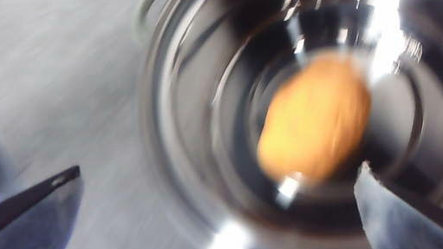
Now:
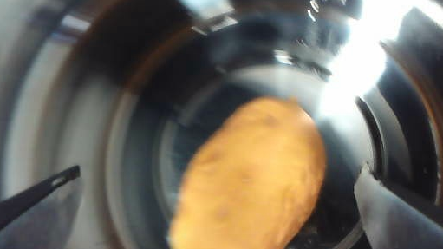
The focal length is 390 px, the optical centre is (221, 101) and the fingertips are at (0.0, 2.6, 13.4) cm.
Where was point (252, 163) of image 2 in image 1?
[315, 98]
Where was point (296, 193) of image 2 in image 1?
[345, 116]
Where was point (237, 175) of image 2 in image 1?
[305, 106]
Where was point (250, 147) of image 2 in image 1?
[314, 90]
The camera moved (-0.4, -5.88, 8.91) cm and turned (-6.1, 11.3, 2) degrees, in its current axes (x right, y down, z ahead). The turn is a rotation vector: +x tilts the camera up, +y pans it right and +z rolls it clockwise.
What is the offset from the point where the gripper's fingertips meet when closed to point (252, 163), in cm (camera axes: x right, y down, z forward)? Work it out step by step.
Same point in image 1: (315, 98)
Lens distortion: small
Corrected for the turn = (315, 98) rotated by (6.1, -11.3, -2) degrees = (236, 55)
Parallax in y = 55 - 163 = -108 px
Pixels from centre = 55 - 101 = -46 px
Depth = (focal length * move down - pixels from centre * move ahead) / parallax = (390 * (-5.88) - (-46) * 8.91) / (-108) = (-2293.2 - (-409.86)) / (-108) = -1883.34 / (-108) = 17.4 cm
Right of the camera = (x - centre x) * depth / focal length = (252 - 221) * 17.4 / 390 = 1.4 cm
Down from the camera = (y - centre y) * depth / focal length = (163 - 101) * 17.4 / 390 = 2.8 cm
From the fingertips = (right, down, depth) - fingertips = (1.4, 2.8, 17.4) - (0.0, 2.6, 13.4) = (1.4, 0.2, 4.0) cm
Would closing now pinch that exact spot? no
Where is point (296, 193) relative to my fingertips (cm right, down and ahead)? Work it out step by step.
Same point in image 1: (345, 116)
Lens distortion: small
Corrected for the turn = (345, 116) rotated by (6.1, -11.3, -2) degrees = (264, 72)
Parallax in y = 72 - 193 = -121 px
Pixels from centre = 72 - 101 = -29 px
Depth = (focal length * move down - pixels from centre * move ahead) / parallax = (390 * (-5.88) - (-29) * 8.91) / (-121) = (-2293.2 - (-258.39)) / (-121) = -2034.81 / (-121) = 16.8 cm
Right of the camera = (x - centre x) * depth / focal length = (296 - 221) * 16.8 / 390 = 3.2 cm
Down from the camera = (y - centre y) * depth / focal length = (193 - 101) * 16.8 / 390 = 4.0 cm
From the fingertips = (right, down, depth) - fingertips = (3.2, 4.0, 16.8) - (0.0, 2.6, 13.4) = (3.2, 1.4, 3.4) cm
Would closing now pinch that exact spot? no
